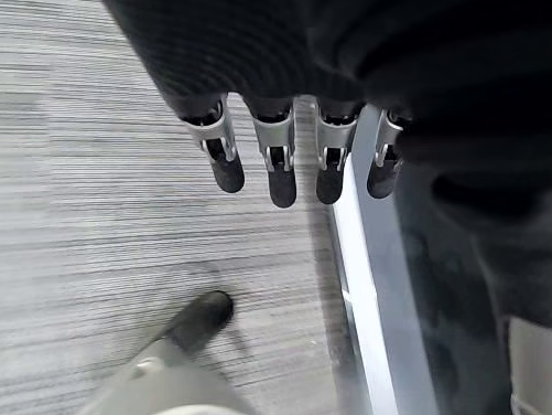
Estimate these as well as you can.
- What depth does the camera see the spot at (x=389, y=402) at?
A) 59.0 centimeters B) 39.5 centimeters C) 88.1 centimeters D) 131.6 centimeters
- B
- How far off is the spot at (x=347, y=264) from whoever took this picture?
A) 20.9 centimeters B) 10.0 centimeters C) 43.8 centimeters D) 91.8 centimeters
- C
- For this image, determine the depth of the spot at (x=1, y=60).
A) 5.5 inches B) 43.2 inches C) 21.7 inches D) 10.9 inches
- C
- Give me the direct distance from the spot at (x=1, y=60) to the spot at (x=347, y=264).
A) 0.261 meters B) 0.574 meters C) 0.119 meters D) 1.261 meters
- B
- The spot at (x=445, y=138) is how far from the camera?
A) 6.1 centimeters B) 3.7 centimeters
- A
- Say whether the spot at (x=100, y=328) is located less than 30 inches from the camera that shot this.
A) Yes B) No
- A
